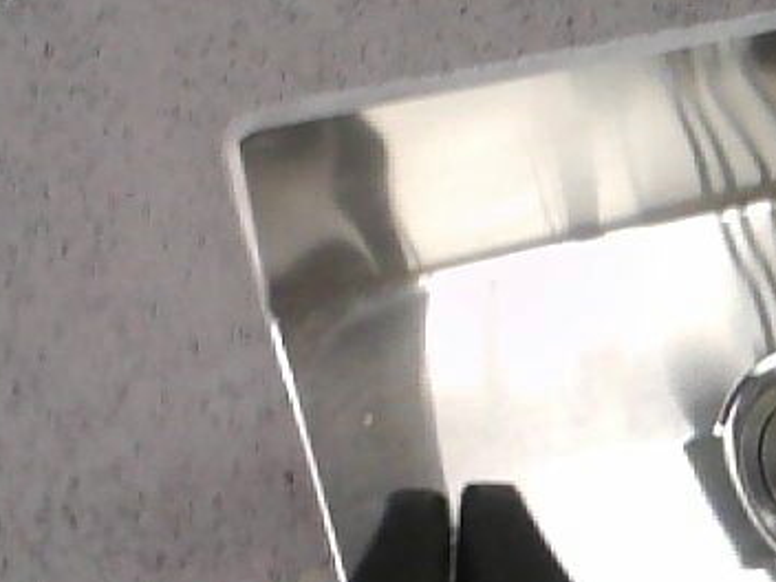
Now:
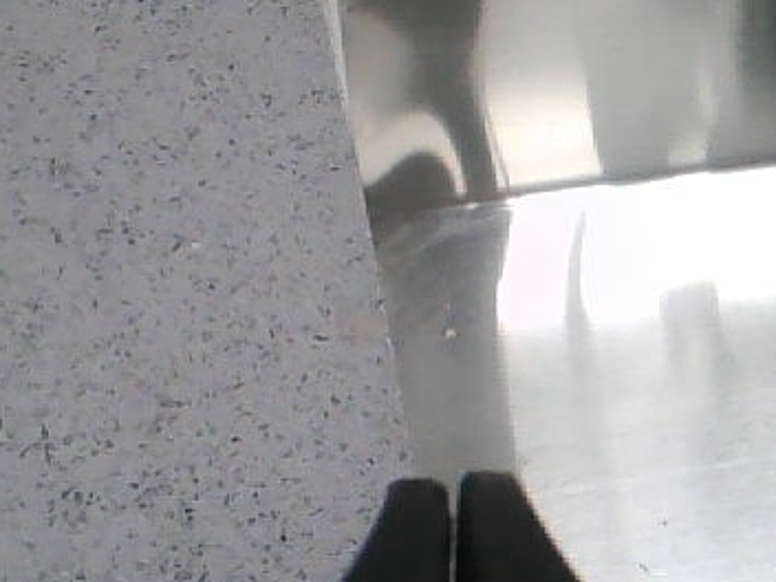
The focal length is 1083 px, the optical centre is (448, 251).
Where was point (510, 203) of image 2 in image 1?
[422, 280]
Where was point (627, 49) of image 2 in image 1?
[531, 165]
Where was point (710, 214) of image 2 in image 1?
[614, 274]
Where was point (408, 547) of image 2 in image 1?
on the gripper
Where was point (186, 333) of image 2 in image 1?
out of view
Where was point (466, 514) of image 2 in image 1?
on the gripper
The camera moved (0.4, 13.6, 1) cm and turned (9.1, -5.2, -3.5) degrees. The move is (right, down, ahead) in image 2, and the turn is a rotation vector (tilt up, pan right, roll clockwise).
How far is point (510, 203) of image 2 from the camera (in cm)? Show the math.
Same point in image 1: (422, 280)
Lens distortion: small
Corrected for the turn = (422, 280) rotated by (-9.1, 5.2, 3.5) degrees = (514, 456)
Disparity in y = 456 − 203 = 253 px
Pixels from centre = 456 − 251 = 205 px
Depth = (focal length × move down − pixels from centre × move ahead) / disparity = (1083 × 13.6 − 205 × 1) / 253 = (14728.8 − 205) / 253 = 14523.8 / 253 = 57.4 cm
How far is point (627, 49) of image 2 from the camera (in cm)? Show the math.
Same point in image 1: (531, 165)
Lens distortion: small
Corrected for the turn = (531, 165) rotated by (-9.1, 5.2, 3.5) degrees = (631, 346)
Disparity in y = 346 − 49 = 297 px
Pixels from centre = 346 − 251 = 95 px
Depth = (focal length × move down − pixels from centre × move ahead) / disparity = (1083 × 13.6 − 95 × 1) / 297 = (14728.8 − 95) / 297 = 14633.8 / 297 = 49.3 cm
